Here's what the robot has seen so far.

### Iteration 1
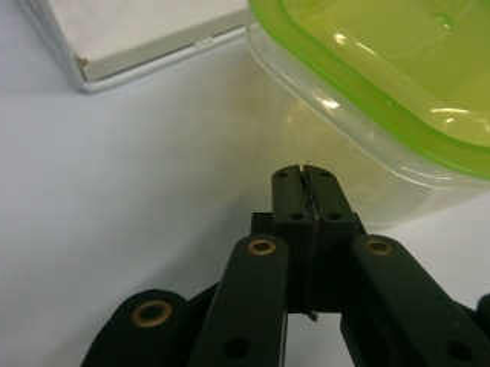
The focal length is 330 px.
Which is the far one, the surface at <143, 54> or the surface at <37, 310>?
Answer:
the surface at <143, 54>

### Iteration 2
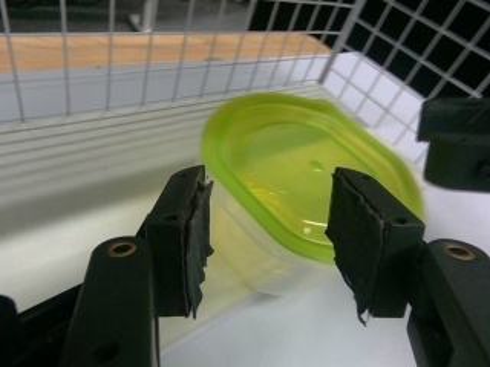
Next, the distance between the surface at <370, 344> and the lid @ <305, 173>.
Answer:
10.7 cm
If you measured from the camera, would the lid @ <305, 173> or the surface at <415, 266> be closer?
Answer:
the surface at <415, 266>
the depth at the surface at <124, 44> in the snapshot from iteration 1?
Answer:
13.5 cm
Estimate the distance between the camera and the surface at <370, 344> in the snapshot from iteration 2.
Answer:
18.5 cm
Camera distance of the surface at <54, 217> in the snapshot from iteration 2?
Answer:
16.1 cm
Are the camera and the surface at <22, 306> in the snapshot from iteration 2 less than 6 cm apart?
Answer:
no
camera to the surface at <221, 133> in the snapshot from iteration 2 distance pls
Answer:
15.0 cm
